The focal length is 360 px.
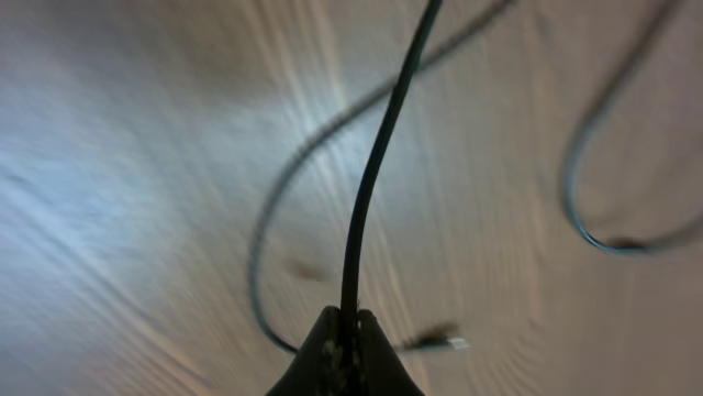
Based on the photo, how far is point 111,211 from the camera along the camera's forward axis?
0.191m

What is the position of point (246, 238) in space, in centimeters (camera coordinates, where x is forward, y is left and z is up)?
(21.9, 6.5, -2.4)

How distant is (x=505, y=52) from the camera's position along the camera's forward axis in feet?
0.668

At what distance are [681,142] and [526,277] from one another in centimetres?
15.8

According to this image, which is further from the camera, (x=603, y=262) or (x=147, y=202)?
(x=603, y=262)

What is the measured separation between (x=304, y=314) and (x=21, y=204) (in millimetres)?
177

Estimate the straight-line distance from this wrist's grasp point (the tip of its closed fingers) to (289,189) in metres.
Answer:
0.127

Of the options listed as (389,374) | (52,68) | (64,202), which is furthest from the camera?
(64,202)

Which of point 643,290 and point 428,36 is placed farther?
point 643,290

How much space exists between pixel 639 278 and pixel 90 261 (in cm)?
46.8

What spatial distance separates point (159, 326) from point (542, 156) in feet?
0.932

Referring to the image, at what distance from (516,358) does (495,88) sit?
0.292 metres

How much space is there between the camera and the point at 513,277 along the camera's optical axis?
0.993ft

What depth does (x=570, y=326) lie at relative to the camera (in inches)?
14.40

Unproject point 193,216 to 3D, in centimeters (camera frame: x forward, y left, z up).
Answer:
(20.4, 9.1, -1.0)

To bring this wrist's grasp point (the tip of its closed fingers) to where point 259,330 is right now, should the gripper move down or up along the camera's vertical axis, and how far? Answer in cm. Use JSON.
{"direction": "down", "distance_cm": 6.2}

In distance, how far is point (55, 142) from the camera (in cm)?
16.8

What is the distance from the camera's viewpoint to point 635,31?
21.8 centimetres

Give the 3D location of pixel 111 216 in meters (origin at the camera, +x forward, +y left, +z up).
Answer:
(0.192, 0.131, -0.009)

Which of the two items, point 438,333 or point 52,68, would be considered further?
point 438,333

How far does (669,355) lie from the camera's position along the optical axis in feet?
1.525

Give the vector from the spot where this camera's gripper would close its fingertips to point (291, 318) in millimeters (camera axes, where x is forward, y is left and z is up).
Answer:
(166, 44, -54)

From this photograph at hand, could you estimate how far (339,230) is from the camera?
0.234 meters

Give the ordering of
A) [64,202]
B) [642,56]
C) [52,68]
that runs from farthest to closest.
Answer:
[642,56], [64,202], [52,68]

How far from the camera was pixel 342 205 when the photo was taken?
22.5cm

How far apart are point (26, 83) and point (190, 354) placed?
19.2 cm

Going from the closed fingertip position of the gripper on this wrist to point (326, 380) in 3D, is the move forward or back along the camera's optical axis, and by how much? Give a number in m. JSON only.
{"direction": "back", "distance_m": 0.036}
